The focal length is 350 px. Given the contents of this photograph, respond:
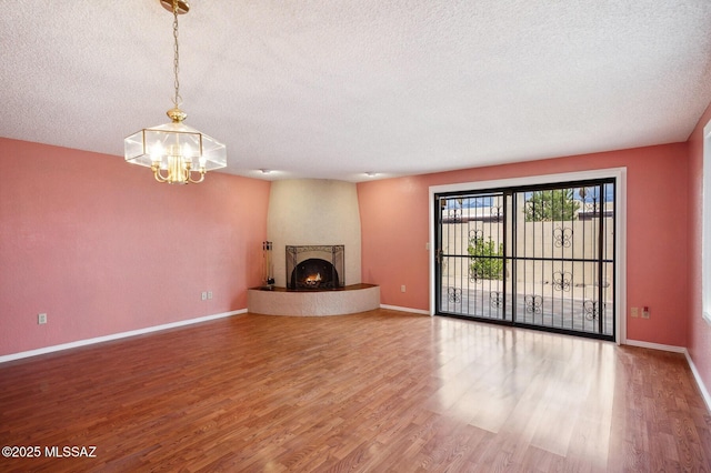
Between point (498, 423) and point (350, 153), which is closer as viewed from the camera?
point (498, 423)

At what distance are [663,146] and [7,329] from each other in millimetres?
7709

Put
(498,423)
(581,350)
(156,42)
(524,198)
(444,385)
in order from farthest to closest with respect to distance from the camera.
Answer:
(524,198), (581,350), (444,385), (498,423), (156,42)

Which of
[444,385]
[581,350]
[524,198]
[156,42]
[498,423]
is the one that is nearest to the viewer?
[156,42]

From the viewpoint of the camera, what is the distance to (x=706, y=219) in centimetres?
295

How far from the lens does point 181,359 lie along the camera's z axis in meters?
3.89

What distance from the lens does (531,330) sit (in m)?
4.95

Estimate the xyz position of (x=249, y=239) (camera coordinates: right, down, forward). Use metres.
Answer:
(-1.95, 0.05, 6.40)

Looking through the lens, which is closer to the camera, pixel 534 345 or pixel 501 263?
pixel 534 345

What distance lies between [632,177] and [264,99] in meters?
4.34

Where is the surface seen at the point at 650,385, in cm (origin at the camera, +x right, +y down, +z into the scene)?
(264, 134, 312)

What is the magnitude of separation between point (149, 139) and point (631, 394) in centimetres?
412

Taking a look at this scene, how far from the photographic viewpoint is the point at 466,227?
5758mm

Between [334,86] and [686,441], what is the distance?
132 inches

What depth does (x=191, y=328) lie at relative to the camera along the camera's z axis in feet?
17.1

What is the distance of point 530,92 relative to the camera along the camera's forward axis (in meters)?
2.62

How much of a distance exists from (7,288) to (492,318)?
6.24m

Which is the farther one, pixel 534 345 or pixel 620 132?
pixel 534 345

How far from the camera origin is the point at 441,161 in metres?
5.01

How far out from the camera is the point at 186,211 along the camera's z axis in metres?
5.43

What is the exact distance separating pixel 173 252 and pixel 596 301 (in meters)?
6.09

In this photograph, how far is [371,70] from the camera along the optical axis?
2.26 metres

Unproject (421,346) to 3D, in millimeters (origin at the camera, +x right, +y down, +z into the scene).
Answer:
(809, 1353, 4254)
